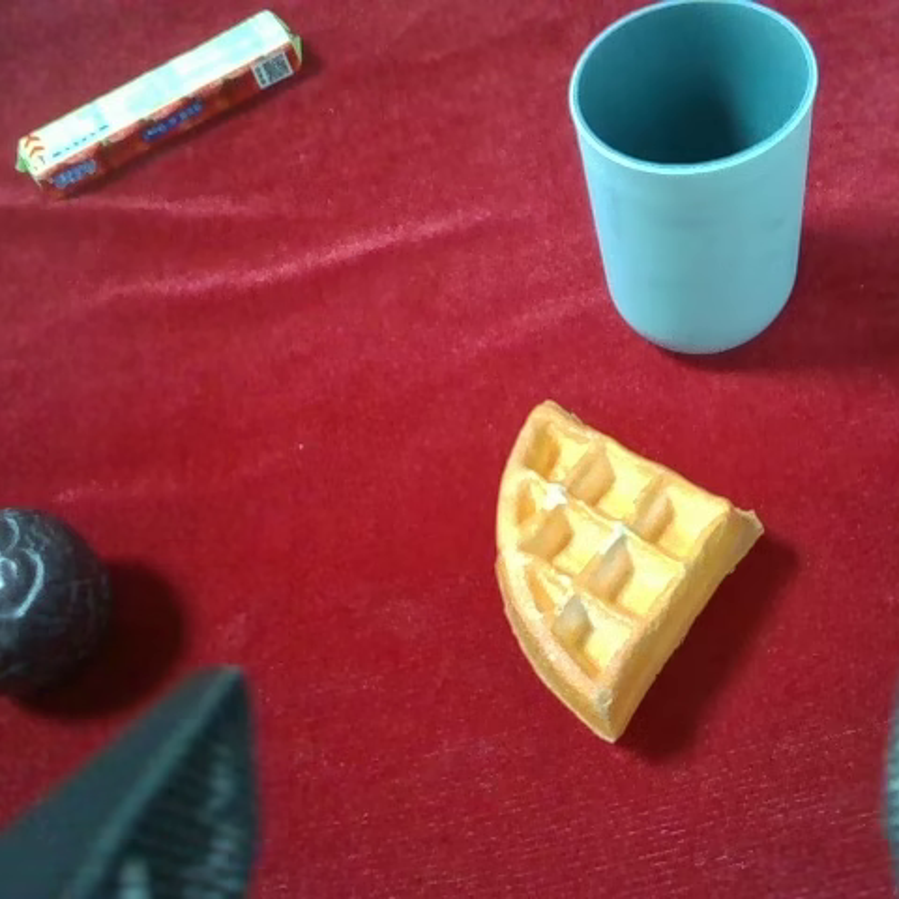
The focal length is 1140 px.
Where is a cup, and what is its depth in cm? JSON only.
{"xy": [692, 94], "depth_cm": 38.1}
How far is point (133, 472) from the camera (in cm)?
42.9
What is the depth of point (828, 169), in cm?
44.7
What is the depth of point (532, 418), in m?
0.375
